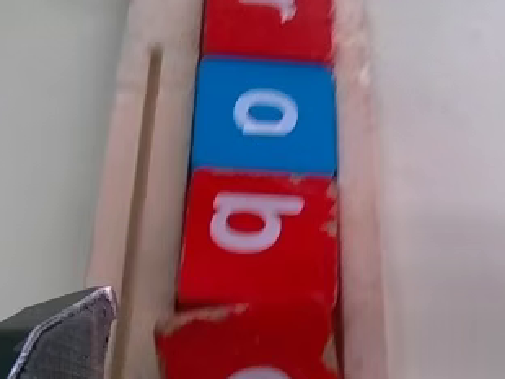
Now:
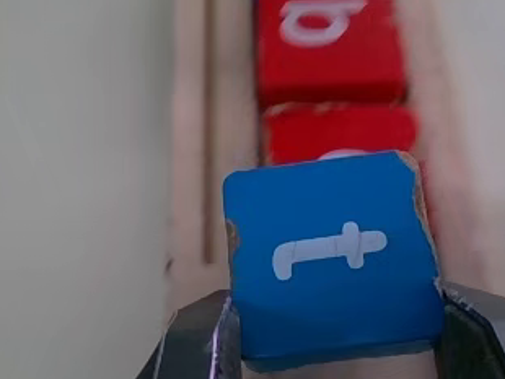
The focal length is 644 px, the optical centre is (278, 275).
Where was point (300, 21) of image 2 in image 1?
[230, 220]
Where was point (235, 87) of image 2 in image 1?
[155, 280]
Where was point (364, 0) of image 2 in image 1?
[302, 201]
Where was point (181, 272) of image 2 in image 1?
out of view
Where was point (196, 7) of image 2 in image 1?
[125, 177]
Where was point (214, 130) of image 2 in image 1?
[126, 333]
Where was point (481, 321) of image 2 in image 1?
on the gripper
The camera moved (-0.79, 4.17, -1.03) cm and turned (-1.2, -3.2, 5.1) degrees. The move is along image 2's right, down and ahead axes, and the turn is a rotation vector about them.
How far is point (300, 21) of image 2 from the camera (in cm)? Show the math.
In image 1: (230, 220)
Lens distortion: small
Corrected for the turn = (230, 220) rotated by (1.2, 3.2, -5.1) degrees = (261, 209)
Disparity in y = 209 - 21 = 188 px
Pixels from centre = 209 - 275 = -66 px
Depth = (focal length · move down - pixels from centre · move ahead) / disparity = (644 · 4.17 - (-66) · (-1.03)) / 188 = (2685.48 - 67.98) / 188 = 2617.5 / 188 = 13.9 cm
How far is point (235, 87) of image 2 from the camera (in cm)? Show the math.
In image 1: (155, 280)
Lens distortion: small
Corrected for the turn = (155, 280) rotated by (1.2, 3.2, -5.1) degrees = (192, 276)
Disparity in y = 276 - 87 = 189 px
Pixels from centre = 276 - 275 = 1 px
Depth = (focal length · move down - pixels from centre · move ahead) / disparity = (644 · 4.17 - 1 · (-1.03)) / 189 = (2685.48 - (-1.03)) / 189 = 2686.51 / 189 = 14.2 cm
